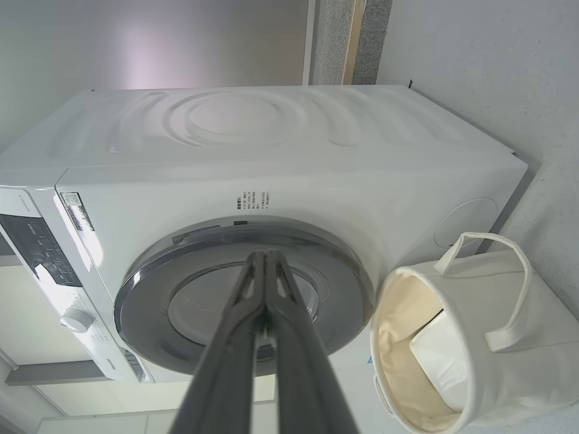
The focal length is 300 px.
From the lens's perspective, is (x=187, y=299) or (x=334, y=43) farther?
(x=334, y=43)

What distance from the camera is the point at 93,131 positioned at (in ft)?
1.614

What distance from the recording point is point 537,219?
501 millimetres

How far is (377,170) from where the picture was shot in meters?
0.439

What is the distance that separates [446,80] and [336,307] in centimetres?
55.6

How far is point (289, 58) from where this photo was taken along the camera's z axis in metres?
1.153

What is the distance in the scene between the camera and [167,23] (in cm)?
99.6

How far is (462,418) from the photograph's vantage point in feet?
1.249

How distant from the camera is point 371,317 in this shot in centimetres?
64.1

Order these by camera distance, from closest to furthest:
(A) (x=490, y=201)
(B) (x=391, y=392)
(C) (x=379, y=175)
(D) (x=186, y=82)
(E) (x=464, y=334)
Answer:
(E) (x=464, y=334), (C) (x=379, y=175), (A) (x=490, y=201), (B) (x=391, y=392), (D) (x=186, y=82)

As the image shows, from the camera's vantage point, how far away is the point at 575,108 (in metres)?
0.432

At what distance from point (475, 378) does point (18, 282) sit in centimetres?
191.4

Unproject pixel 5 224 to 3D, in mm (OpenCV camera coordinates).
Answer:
(-424, 11, 400)

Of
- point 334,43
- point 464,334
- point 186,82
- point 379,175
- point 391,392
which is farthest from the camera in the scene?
point 186,82

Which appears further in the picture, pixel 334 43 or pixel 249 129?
pixel 334 43

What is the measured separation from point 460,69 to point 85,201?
2.454ft

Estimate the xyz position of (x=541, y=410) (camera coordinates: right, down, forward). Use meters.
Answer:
(0.347, 0.266, 0.412)

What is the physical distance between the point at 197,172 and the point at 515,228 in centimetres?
54.7

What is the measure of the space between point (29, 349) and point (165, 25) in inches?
82.22

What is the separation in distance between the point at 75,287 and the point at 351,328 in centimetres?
53.7

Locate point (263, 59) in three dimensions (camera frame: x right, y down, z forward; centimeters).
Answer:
(-10.1, -61.1, 113.6)

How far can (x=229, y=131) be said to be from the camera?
512 mm

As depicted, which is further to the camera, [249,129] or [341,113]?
[341,113]
